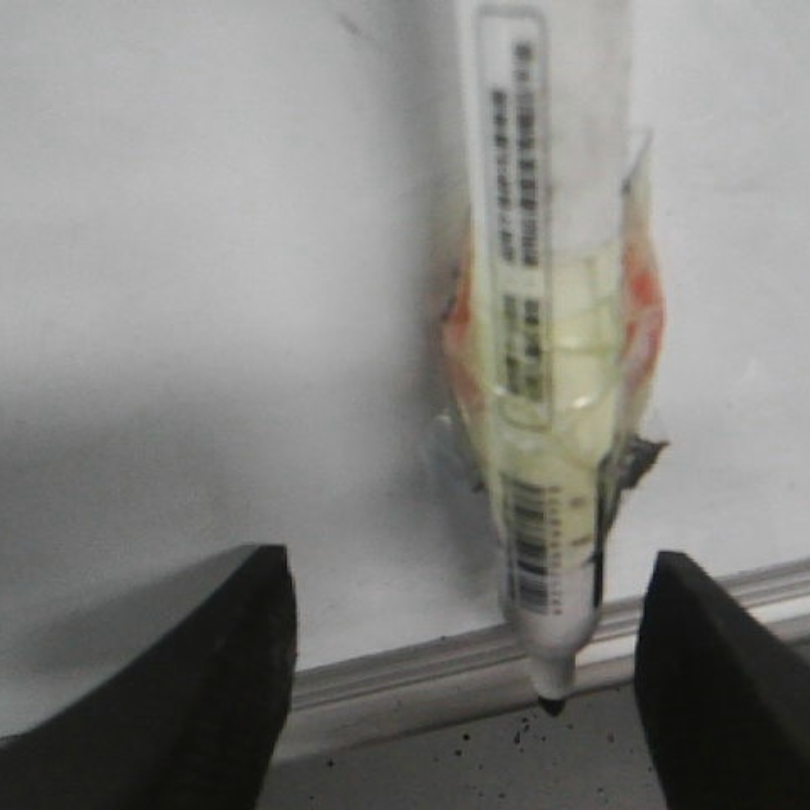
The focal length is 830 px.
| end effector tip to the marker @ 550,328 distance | 5 centimetres |
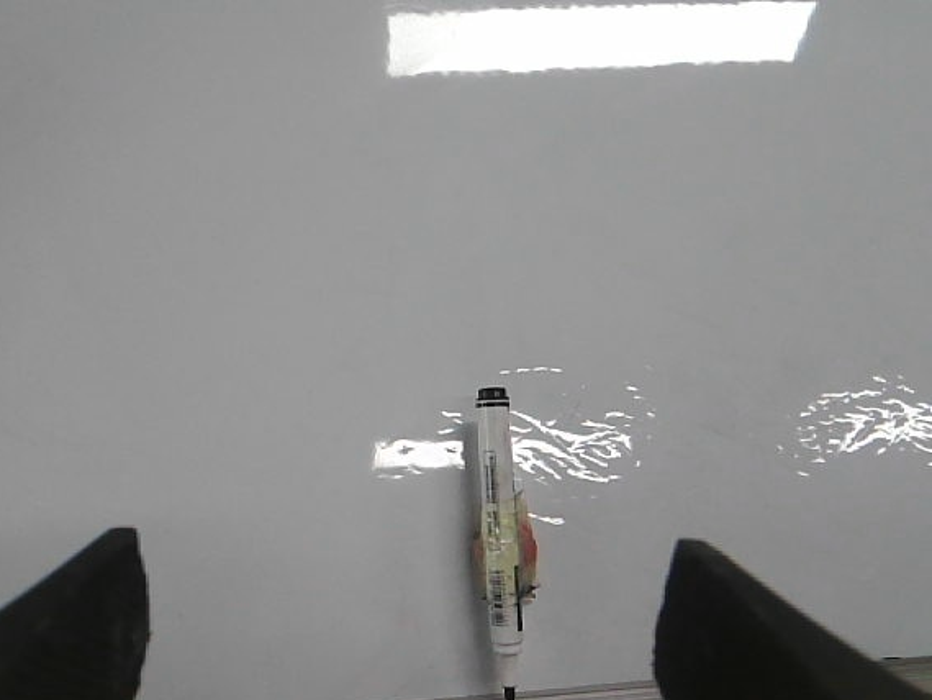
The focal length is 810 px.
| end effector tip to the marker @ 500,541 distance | 25 centimetres |
